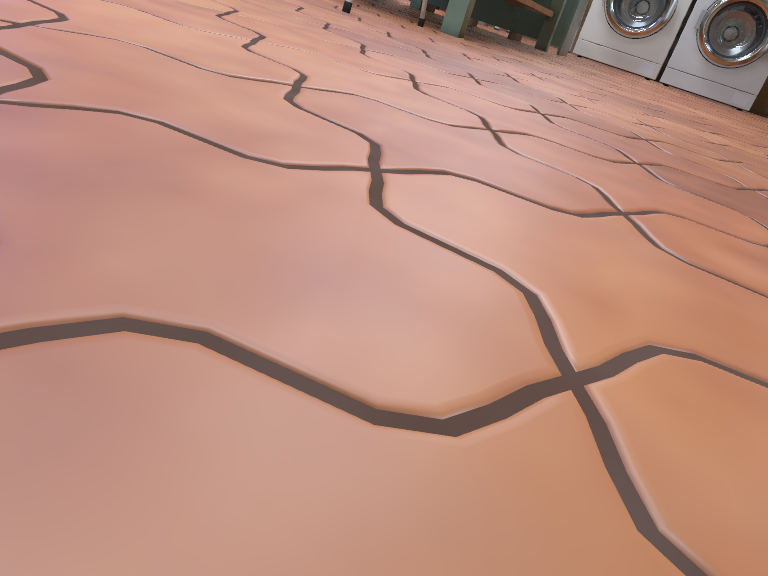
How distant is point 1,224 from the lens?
16.9cm

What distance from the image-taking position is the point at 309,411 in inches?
5.38

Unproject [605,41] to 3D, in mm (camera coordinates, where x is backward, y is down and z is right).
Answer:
(-4357, -1717, 1543)

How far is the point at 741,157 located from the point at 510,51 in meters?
1.19

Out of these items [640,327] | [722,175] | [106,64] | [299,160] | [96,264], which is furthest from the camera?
[722,175]

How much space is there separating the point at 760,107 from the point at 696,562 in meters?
5.43

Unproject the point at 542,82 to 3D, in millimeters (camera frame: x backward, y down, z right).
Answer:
(-1222, -401, 310)

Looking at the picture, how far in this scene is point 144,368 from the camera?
0.13m

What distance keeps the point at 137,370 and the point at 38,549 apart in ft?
0.15

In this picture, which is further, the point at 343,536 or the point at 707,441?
the point at 707,441

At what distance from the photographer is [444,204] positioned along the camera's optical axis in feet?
1.00

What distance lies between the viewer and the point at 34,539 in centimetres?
9.3

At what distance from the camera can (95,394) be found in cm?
12.3

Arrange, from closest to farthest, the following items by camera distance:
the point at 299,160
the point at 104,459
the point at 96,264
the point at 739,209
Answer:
1. the point at 104,459
2. the point at 96,264
3. the point at 299,160
4. the point at 739,209

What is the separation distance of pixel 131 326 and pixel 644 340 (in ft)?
0.57

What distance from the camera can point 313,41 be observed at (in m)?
0.74

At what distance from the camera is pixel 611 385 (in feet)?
0.61

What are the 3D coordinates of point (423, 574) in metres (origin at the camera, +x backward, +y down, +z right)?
(-0.107, 0.049, 0.007)

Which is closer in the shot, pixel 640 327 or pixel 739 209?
pixel 640 327

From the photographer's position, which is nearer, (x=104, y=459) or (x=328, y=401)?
(x=104, y=459)

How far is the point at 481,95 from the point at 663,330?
1.837 feet

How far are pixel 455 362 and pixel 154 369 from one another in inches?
3.13

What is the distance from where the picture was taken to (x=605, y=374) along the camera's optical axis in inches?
7.71
